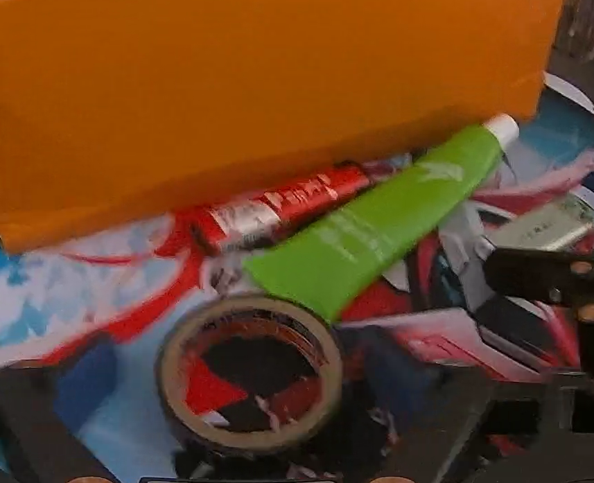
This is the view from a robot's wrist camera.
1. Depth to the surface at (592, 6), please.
about 34.8 centimetres
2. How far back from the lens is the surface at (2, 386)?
about 8.5 centimetres
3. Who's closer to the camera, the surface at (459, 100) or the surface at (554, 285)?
the surface at (554, 285)
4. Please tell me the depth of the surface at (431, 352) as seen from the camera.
about 17.2 centimetres
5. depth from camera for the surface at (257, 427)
about 14.9 centimetres
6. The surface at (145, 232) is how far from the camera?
about 20.3 centimetres
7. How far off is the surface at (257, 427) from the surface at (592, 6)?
about 41.0 centimetres
